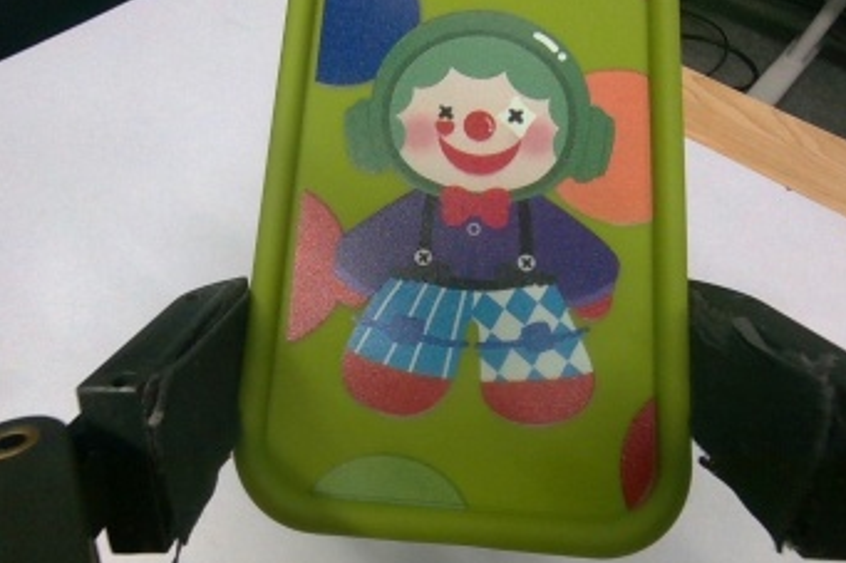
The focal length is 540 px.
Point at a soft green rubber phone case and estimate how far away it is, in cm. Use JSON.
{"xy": [465, 403], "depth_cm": 8.1}
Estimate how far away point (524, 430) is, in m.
0.080
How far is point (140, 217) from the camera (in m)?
0.261
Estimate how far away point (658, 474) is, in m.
0.078
